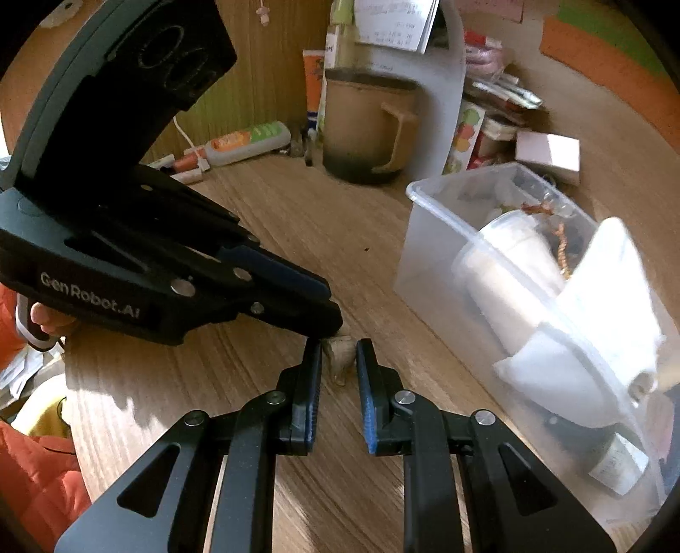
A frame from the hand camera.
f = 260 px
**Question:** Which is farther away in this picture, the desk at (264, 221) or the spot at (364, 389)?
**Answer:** The desk at (264, 221), it's more distant.

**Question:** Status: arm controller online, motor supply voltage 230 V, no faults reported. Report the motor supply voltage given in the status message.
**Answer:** The motor supply voltage is 230 V.

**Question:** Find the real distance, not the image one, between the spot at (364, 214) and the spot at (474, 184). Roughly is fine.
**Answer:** approx 4 inches

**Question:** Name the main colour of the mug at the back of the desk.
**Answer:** Brown

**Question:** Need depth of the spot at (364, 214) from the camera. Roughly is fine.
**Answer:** 9 inches from the camera.

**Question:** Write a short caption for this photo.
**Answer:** Two grippers meeting over a wooden desk

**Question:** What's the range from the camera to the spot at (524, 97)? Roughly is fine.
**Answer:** Maybe 6 inches.

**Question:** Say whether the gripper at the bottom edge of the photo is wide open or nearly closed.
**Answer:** Nearly closed

